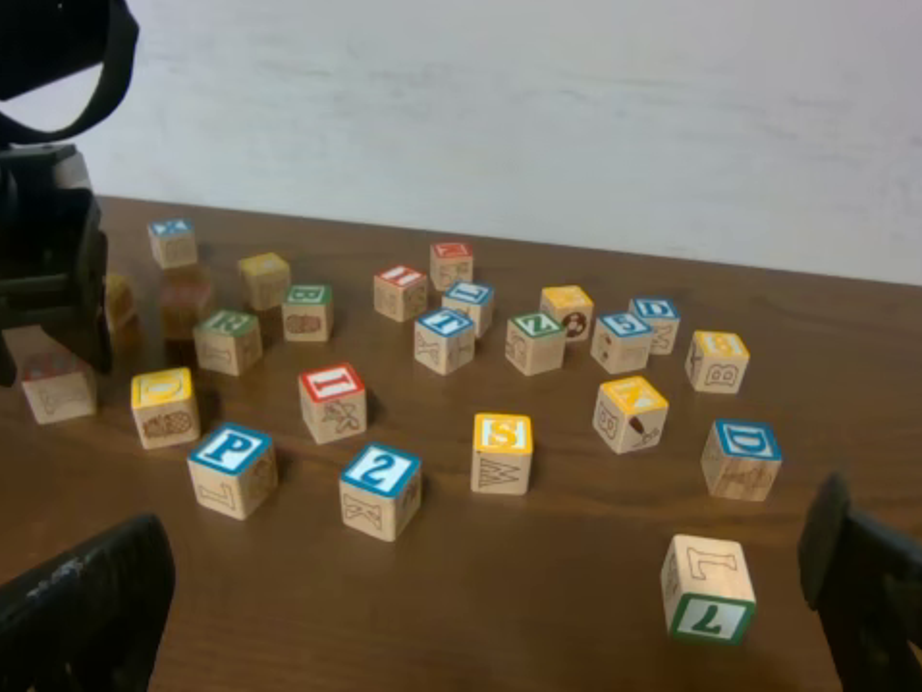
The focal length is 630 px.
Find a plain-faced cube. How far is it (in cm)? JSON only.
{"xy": [705, 575], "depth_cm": 25.9}
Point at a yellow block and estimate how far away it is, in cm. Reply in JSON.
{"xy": [164, 386], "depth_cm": 34.2}
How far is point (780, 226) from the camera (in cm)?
58.4
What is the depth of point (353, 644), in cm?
25.7
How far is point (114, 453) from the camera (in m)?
0.338
